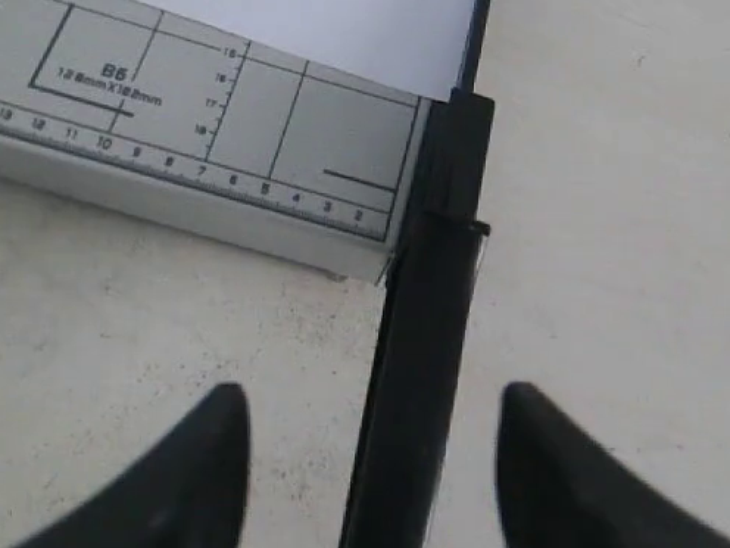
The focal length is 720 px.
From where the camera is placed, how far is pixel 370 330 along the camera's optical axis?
25.0 cm

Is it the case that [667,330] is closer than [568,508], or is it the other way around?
[568,508]

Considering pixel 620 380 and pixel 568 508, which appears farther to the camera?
pixel 620 380

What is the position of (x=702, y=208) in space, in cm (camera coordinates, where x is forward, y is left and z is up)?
(28.0, -13.1, 2.6)

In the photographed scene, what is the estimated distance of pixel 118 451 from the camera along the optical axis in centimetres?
22.8

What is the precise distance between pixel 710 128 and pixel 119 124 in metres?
0.228

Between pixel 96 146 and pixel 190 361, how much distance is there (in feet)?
0.242

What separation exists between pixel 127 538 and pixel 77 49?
0.197 meters

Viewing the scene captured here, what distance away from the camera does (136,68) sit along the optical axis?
0.232 m

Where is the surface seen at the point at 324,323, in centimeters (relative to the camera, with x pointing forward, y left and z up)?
(24.9, 1.4, -1.7)

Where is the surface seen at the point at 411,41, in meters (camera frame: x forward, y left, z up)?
(0.247, -0.016, 0.080)

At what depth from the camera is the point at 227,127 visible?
228 mm

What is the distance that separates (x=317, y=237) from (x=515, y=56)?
0.131 meters

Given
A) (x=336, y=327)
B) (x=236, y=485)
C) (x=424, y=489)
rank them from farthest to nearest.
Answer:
1. (x=336, y=327)
2. (x=424, y=489)
3. (x=236, y=485)

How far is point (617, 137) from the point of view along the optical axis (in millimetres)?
287

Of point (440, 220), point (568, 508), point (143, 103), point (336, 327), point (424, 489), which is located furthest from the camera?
point (336, 327)

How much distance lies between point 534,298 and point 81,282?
15.6 centimetres

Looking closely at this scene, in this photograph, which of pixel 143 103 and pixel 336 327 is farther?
pixel 336 327

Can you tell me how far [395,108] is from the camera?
0.779 ft

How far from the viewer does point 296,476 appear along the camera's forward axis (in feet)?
0.759

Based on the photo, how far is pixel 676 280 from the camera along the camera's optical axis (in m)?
0.269

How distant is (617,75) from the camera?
0.977 ft

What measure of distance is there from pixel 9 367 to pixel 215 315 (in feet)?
0.210
